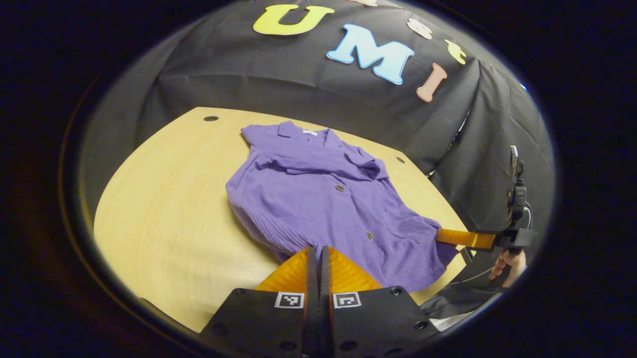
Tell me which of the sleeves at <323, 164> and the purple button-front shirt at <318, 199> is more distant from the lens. the sleeves
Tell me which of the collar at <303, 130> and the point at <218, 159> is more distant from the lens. the collar at <303, 130>
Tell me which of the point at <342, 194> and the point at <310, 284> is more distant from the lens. the point at <342, 194>
